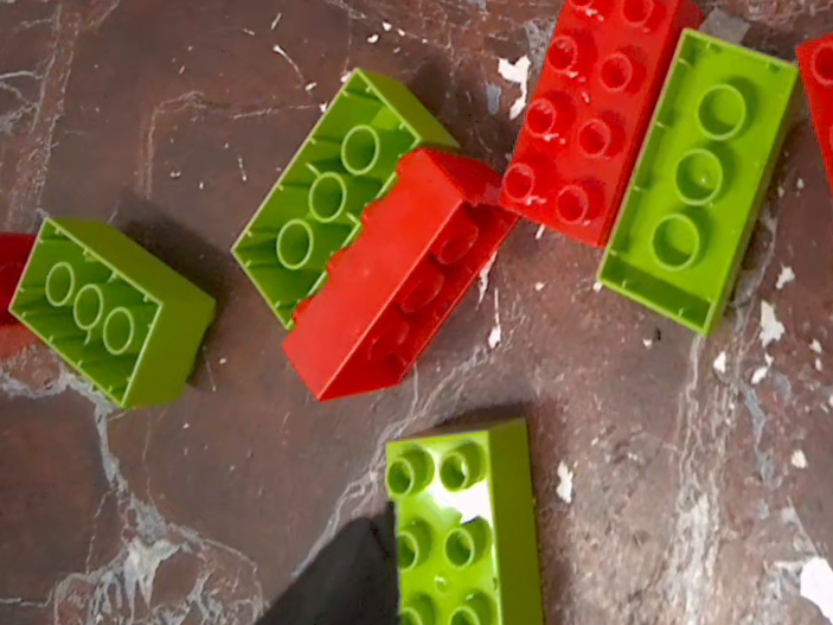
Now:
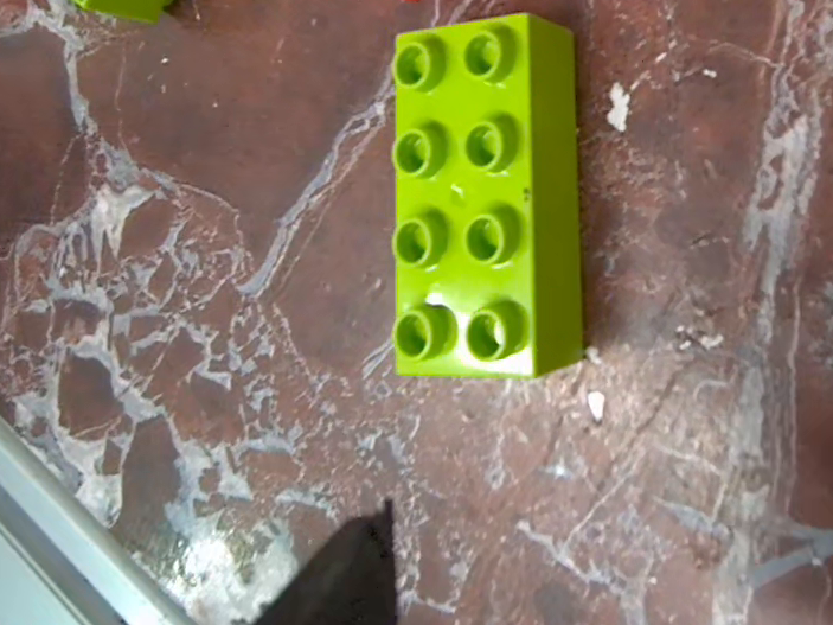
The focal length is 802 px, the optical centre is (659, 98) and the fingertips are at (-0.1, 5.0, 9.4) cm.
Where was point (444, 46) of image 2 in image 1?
[426, 459]
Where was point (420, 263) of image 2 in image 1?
out of view
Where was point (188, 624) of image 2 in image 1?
out of view
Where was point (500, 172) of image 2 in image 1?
[474, 565]
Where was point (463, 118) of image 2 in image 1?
[443, 520]
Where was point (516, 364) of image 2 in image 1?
out of view
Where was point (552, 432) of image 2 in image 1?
out of view
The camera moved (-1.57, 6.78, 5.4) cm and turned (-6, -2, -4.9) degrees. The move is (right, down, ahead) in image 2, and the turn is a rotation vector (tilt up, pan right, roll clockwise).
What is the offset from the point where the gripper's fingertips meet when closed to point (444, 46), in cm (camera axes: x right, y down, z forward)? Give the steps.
In image 1: (426, 459)
Lens distortion: small, but non-square pixels can throw off triangulation
Depth by eye: about 15.9 cm
Right of the camera = (x - centre x) * depth / focal length = (444 - 659) * 15.9 / 802 = -4.3 cm
Down from the camera = (y - centre y) * depth / focal length = (46 - 98) * 15.9 / 802 = -1.0 cm
From the fingertips = (right, down, depth) - fingertips = (-4.3, -1.0, 15.9) - (-0.1, 5.0, 9.4) = (-4.2, -6.0, 6.5) cm
Would the fingertips close on that exact spot? no
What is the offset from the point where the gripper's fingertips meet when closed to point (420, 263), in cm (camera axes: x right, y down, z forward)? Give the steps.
In image 1: out of view, so can't triangulate
Depth by eye: about 15.1 cm
Right of the camera: about -4.5 cm
Down from the camera: about 2.9 cm
From the fingertips = (right, down, depth) - fingertips = (-4.5, 2.9, 15.1) - (-0.1, 5.0, 9.4) = (-4.4, -2.1, 5.7) cm
Would the fingertips close on that exact spot? no
